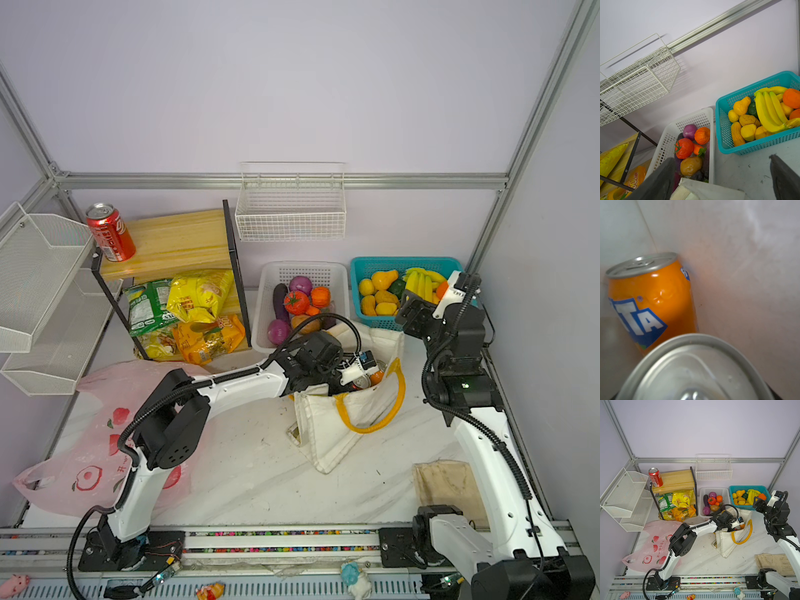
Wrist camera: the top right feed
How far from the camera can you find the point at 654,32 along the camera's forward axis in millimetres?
404

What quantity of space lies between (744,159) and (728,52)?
1.227 ft

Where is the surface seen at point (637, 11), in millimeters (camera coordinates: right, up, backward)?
(-183, 247, -378)

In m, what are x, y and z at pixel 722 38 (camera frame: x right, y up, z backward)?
(0.081, 0.204, -0.397)

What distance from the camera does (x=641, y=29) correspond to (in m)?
0.404

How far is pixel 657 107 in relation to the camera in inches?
24.06

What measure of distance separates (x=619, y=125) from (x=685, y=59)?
0.508 meters

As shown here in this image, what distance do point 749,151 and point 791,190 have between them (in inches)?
14.55

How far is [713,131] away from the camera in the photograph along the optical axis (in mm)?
436

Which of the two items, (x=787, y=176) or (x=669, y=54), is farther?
(x=669, y=54)

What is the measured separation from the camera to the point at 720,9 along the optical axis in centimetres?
34.2

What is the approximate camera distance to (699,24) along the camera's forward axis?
14.69 inches

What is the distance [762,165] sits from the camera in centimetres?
35.8

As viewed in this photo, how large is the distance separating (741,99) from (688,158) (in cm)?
32.3

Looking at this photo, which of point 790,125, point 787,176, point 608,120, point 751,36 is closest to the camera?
point 787,176

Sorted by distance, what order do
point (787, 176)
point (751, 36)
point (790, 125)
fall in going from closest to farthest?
1. point (787, 176)
2. point (790, 125)
3. point (751, 36)

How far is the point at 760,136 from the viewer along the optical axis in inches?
14.66

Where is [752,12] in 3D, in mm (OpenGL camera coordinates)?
(168, 265, -340)

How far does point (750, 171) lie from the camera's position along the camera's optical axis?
36.9cm

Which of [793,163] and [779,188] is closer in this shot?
[779,188]

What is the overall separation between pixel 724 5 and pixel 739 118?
0.384 metres

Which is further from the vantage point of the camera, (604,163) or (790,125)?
(604,163)

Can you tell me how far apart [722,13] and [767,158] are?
459mm
